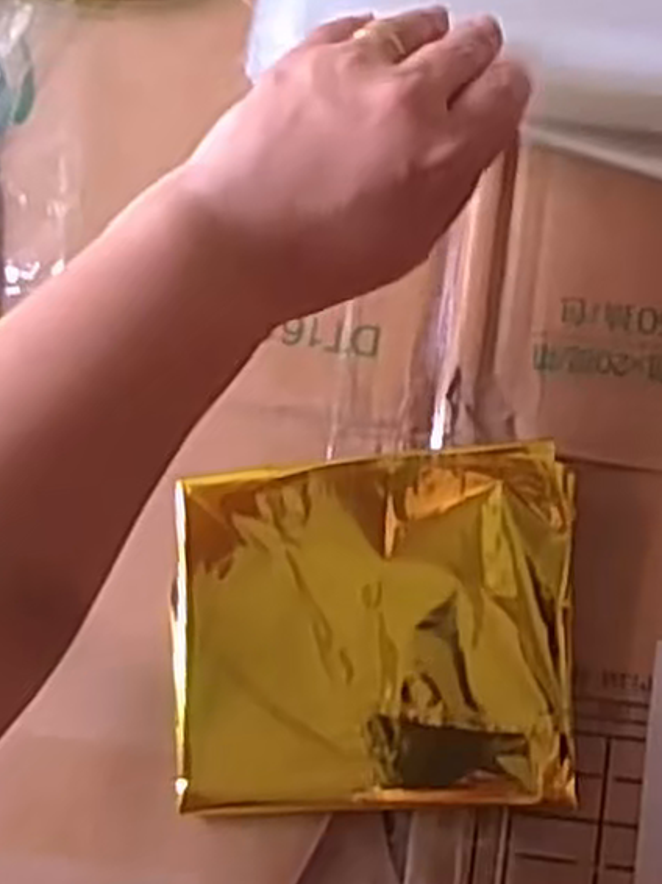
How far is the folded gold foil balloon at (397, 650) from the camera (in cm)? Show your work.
Opposite edges: (173, 628), (570, 628)
Real size: about 13.9 cm
Apparent size = 570 - 173 = 397 px
Focal length: about 1180 px
Depth = focal length * real size / apparent size = 1180 * 13.9 / 397 = 41.3 cm
